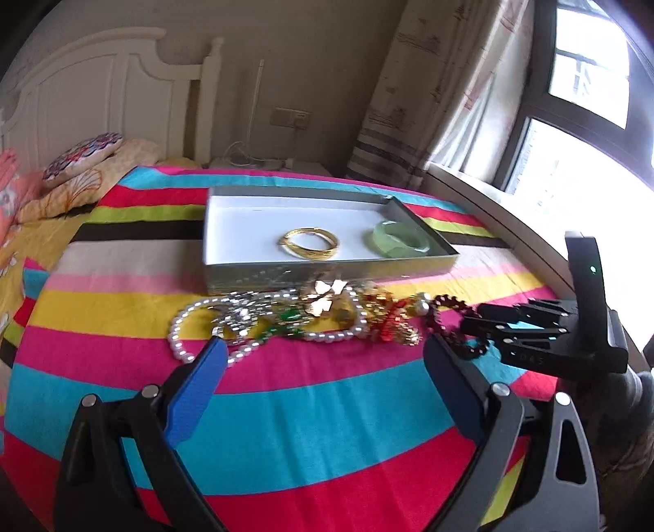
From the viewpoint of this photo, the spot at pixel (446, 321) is 9.0 in away.
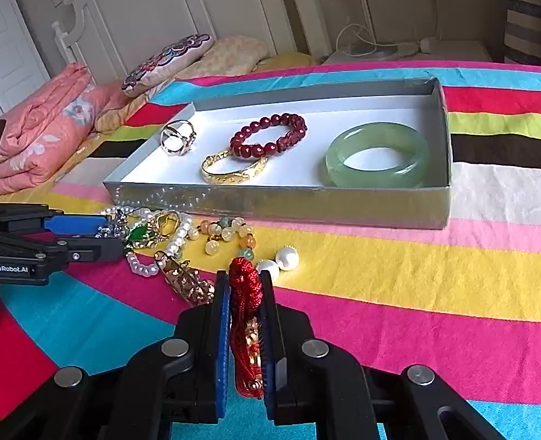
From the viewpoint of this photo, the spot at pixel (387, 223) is 7.6 in away.
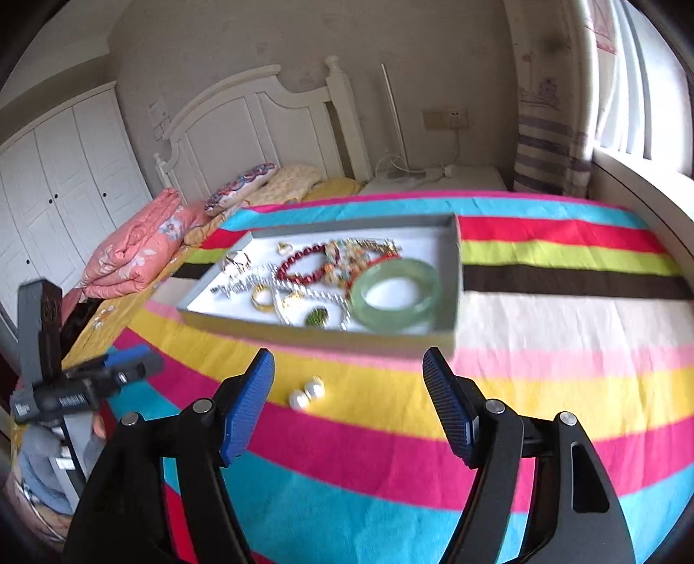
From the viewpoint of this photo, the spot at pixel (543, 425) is 2.4 in away.
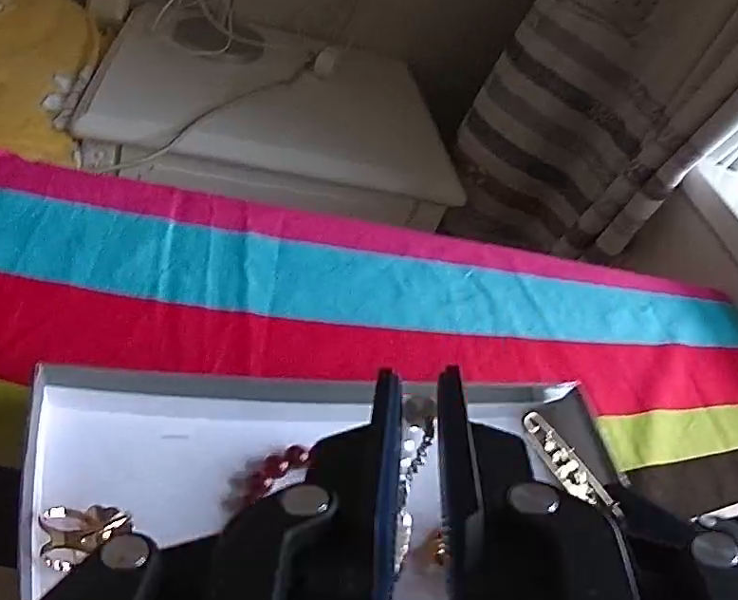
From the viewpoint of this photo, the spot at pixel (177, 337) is 11.5 in away.
